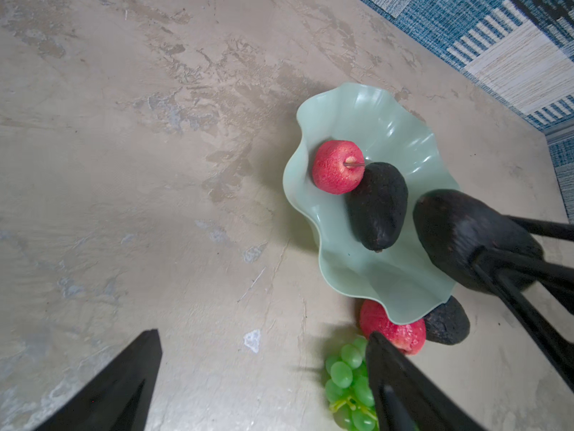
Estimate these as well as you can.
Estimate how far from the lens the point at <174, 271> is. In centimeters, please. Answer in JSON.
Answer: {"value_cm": 19.3}
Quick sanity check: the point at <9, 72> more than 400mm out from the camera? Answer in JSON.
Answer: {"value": false}
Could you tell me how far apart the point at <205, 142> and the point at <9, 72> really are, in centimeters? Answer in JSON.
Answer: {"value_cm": 15.7}
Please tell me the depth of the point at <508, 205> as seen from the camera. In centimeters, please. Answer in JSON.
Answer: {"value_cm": 50.8}
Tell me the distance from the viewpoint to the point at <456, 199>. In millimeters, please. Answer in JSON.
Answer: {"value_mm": 183}
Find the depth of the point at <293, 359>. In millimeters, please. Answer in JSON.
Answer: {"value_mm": 227}
